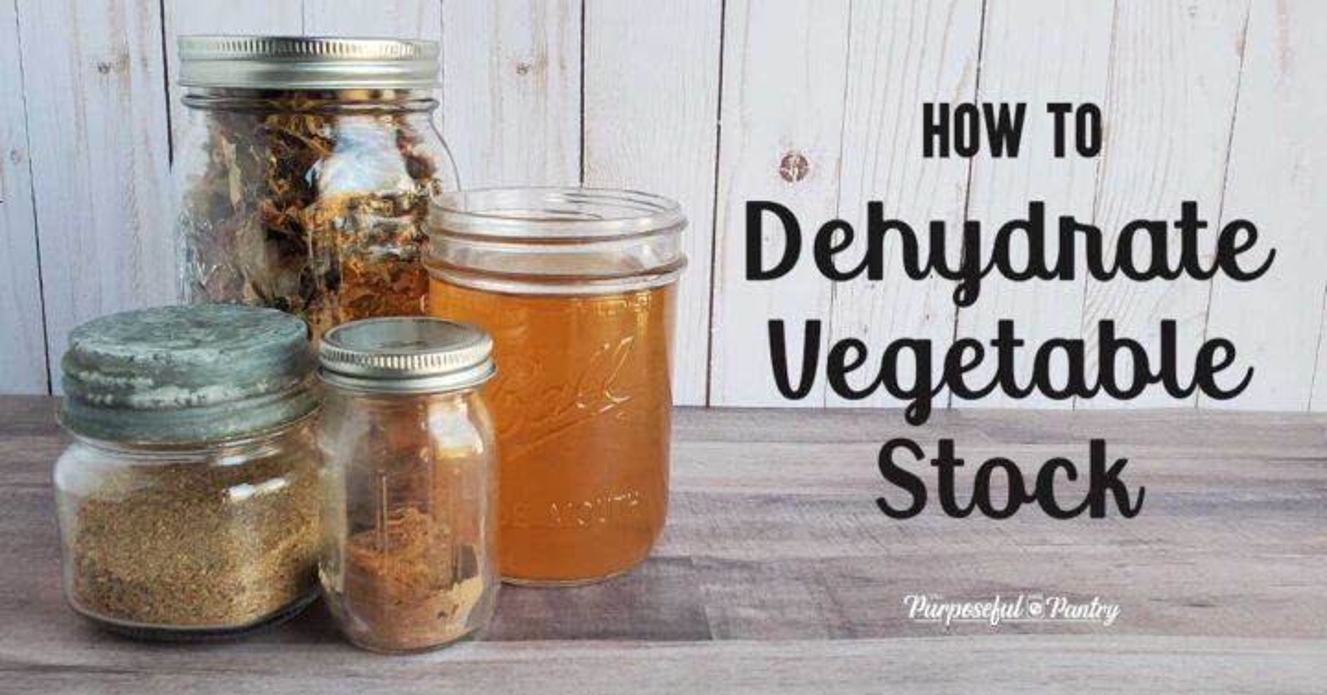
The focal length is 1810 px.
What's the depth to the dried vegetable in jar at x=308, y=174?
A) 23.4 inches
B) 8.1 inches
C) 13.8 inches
A

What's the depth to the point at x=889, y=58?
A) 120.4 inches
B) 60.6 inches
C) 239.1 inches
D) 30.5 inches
D

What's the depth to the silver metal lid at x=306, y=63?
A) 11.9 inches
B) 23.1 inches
B

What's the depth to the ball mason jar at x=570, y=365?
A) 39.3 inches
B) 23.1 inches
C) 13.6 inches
B

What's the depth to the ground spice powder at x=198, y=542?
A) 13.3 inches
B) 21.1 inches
B

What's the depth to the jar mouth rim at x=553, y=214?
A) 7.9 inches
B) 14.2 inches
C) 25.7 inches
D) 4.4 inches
C

